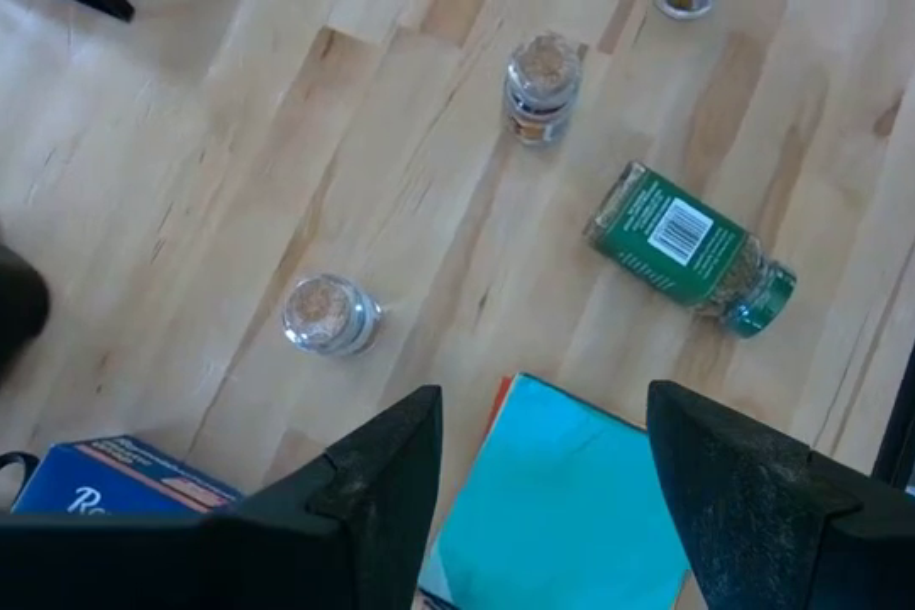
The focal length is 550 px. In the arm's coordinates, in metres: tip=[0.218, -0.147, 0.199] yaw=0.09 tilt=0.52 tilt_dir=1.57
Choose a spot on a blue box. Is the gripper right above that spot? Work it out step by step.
Blue box: pixel (112, 492)
Where the gripper would land: (490, 403)
Offset right in the image ≈ -0.177 m
Offset up in the image ≈ -0.039 m
Image right, in the arm's axes = (cos(yaw), sin(yaw)) = (cos(0.09), sin(0.09)) = (0.996, 0.090)
Image up, in the arm's axes = (-sin(yaw), cos(yaw)) = (-0.090, 0.996)
Move = offset right · image right + offset up · image up = -0.177 · (0.996, 0.090) + (-0.039) · (-0.090, 0.996) = (-0.173, -0.055) m
Target = tip + move = (0.218, -0.147) + (-0.173, -0.055) = (0.045, -0.202) m
Length of the move = √((-0.173)² + (-0.055)²) = 0.182 m
Lined up (within 0.02 m)? 0.182 ≥ 0.02, so no
